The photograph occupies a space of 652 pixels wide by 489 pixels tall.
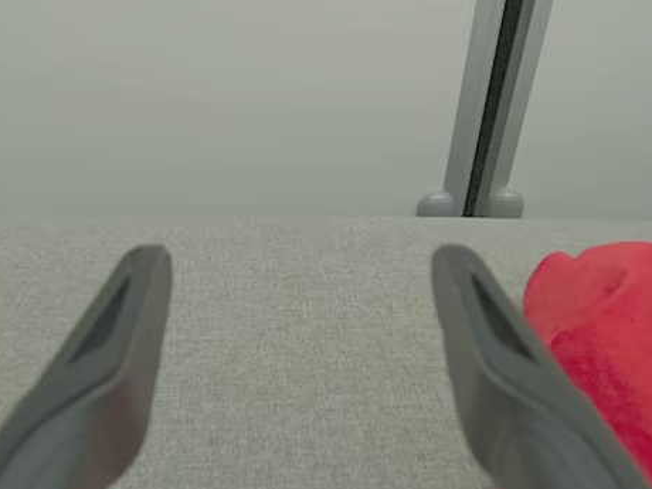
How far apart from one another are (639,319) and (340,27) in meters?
0.467

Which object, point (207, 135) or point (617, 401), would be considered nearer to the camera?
point (617, 401)

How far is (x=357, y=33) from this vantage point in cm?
65.0

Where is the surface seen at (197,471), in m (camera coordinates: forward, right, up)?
(0.238, -0.043, -0.077)

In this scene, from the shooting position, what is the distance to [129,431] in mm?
83

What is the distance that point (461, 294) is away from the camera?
0.094 m

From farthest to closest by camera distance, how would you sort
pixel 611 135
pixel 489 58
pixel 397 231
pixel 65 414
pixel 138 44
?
pixel 611 135
pixel 489 58
pixel 138 44
pixel 397 231
pixel 65 414

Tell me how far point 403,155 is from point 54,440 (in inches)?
26.25

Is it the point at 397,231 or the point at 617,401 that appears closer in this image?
the point at 617,401

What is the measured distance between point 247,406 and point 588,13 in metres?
0.581

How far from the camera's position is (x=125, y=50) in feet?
2.060

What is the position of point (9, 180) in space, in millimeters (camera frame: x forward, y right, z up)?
(674, -310, 62)

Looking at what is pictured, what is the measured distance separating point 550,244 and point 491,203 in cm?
37.2

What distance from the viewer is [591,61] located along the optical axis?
0.703 meters

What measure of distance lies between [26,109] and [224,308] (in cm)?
42.4

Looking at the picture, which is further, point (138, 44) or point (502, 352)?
point (138, 44)

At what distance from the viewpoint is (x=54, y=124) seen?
652 millimetres

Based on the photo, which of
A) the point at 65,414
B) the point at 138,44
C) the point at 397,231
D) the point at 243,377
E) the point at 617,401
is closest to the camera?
the point at 65,414

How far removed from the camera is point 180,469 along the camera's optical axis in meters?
0.237

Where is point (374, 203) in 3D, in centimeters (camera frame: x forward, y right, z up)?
(74.3, 5.2, 4.4)

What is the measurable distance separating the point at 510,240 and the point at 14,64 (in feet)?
1.549

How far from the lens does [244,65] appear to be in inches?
25.62

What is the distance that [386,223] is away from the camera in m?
0.427
